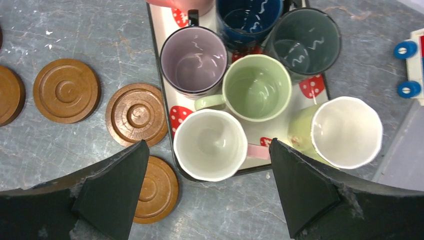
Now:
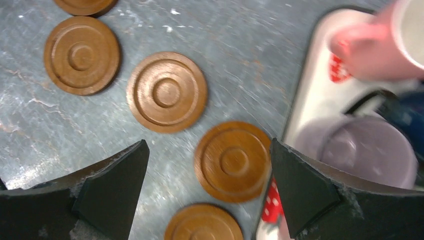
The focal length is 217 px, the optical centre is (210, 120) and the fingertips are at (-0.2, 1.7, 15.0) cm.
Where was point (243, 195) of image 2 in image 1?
[157, 137]
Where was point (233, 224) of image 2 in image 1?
[163, 164]
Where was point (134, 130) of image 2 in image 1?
[56, 131]
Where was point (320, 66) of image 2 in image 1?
[167, 21]
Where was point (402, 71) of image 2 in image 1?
out of view
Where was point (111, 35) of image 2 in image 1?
[5, 69]
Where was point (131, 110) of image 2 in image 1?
[47, 118]
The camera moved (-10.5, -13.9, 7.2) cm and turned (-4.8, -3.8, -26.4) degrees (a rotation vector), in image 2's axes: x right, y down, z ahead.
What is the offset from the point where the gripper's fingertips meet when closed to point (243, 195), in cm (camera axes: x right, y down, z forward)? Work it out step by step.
In image 1: (157, 137)
Lens distortion: small
With the camera's turn undone = (157, 137) rotated by (4.8, 3.8, 26.4) degrees = (174, 98)
Shift in y = 98 - 195 = -97 px
Pixels from centre = 98 - 120 = -22 px
Depth = (focal length * move down - pixels from centre * move ahead) / shift = (217 * (-13.9) - (-22) * 7.2) / (-97) = (-3016.3 - (-158.4)) / (-97) = -2857.9 / (-97) = 29.5 cm
Right of the camera = (x - centre x) * depth / focal length = (243 - 210) * 29.5 / 217 = 4.5 cm
Down from the camera = (y - centre y) * depth / focal length = (195 - 120) * 29.5 / 217 = 10.2 cm
From the fingertips = (right, down, depth) - fingertips = (4.5, 10.2, 29.5) - (-0.2, 1.7, 15.0) = (4.7, 8.5, 14.5) cm
If I closed now, would that point be between the fingertips? no
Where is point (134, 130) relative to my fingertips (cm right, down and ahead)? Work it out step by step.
In image 1: (56, 131)
Lens distortion: small
With the camera's turn undone = (56, 131) rotated by (4.8, 3.8, 26.4) degrees = (89, 49)
Shift in y = 49 - 130 = -81 px
Pixels from centre = 49 - 120 = -71 px
Depth = (focal length * move down - pixels from centre * move ahead) / shift = (217 * (-13.9) - (-71) * 7.2) / (-81) = (-3016.3 - (-511.2)) / (-81) = -2505.1 / (-81) = 30.9 cm
Right of the camera = (x - centre x) * depth / focal length = (134 - 210) * 30.9 / 217 = -10.8 cm
Down from the camera = (y - centre y) * depth / focal length = (130 - 120) * 30.9 / 217 = 1.4 cm
From the fingertips = (right, down, depth) - fingertips = (-10.8, 1.4, 30.9) - (-0.2, 1.7, 15.0) = (-10.6, -0.3, 15.9) cm
If I closed now, would that point be between the fingertips? no
